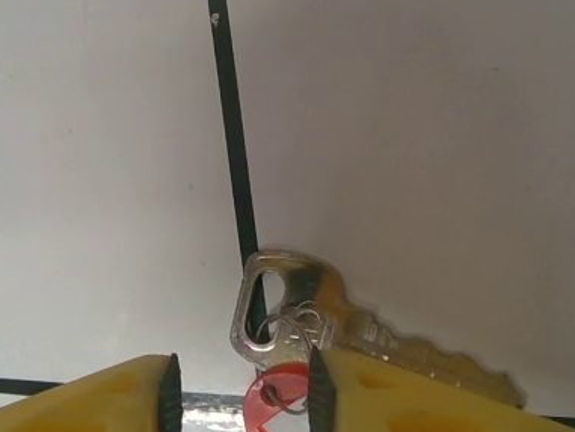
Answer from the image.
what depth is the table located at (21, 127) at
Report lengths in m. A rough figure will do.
0.13

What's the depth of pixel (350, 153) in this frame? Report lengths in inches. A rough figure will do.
4

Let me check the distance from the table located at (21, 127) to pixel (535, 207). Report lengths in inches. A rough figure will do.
4

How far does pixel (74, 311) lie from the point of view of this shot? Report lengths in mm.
136

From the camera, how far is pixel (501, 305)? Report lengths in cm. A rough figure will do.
11

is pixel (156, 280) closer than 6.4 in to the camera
yes

